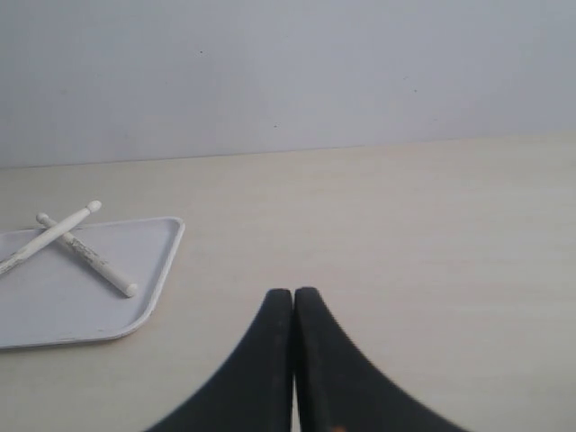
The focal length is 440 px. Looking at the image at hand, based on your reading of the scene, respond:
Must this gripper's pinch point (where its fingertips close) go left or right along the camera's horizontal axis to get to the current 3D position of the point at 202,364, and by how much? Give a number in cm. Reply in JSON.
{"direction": "left", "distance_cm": 6.8}

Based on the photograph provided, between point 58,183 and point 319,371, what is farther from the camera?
point 58,183

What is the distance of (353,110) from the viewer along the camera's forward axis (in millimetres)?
642

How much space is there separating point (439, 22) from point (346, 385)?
593mm

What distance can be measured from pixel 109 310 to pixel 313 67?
40.1 cm

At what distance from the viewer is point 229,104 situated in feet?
2.142

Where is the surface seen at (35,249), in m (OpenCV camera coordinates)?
(-0.281, 0.057, 0.501)

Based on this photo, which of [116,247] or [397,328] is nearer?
[397,328]

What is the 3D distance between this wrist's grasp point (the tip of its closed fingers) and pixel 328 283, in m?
0.307

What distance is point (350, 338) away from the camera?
0.360m

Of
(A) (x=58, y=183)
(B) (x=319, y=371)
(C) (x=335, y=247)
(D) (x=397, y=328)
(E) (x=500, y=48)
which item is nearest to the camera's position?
(B) (x=319, y=371)

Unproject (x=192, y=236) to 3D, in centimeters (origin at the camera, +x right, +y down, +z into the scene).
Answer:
(-11.0, 4.4, 51.5)

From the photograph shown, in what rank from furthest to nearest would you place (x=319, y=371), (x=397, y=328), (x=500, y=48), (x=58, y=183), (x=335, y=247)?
(x=58, y=183) → (x=500, y=48) → (x=335, y=247) → (x=397, y=328) → (x=319, y=371)

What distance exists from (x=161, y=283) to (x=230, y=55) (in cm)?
33.5

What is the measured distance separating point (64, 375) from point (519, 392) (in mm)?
339

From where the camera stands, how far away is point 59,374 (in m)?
0.357

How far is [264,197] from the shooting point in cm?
57.8

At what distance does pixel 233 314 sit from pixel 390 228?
200 mm

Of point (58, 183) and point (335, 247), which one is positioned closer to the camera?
point (335, 247)

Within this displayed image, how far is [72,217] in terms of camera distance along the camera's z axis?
1.731ft

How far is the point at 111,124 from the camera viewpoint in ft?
2.246

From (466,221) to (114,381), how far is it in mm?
378

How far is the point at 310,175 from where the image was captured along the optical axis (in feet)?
2.044

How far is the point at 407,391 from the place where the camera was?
31.4 cm

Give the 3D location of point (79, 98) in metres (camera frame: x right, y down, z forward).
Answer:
(-0.307, -0.148, 0.664)

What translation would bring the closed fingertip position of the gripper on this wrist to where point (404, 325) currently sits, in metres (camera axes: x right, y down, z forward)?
(0.096, 0.071, 0.248)

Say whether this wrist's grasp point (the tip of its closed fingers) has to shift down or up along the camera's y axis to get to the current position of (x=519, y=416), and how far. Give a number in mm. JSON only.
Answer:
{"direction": "down", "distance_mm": 108}
